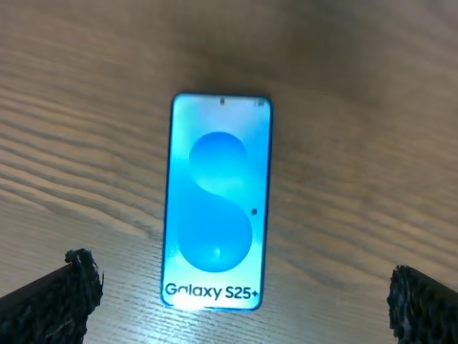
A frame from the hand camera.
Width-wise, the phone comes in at 2.9 in.
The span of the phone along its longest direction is 6.2 in.
